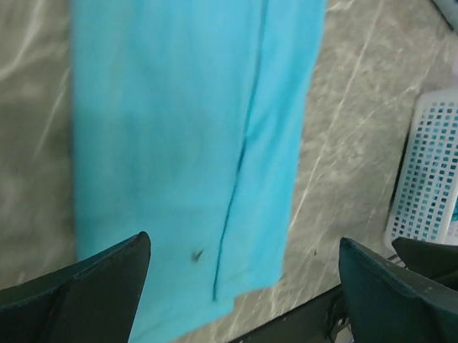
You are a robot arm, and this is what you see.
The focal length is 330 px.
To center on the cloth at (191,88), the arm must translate left.
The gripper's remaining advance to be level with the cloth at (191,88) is 0.122 m.
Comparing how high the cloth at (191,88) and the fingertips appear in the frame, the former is higher.
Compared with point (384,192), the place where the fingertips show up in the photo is lower.
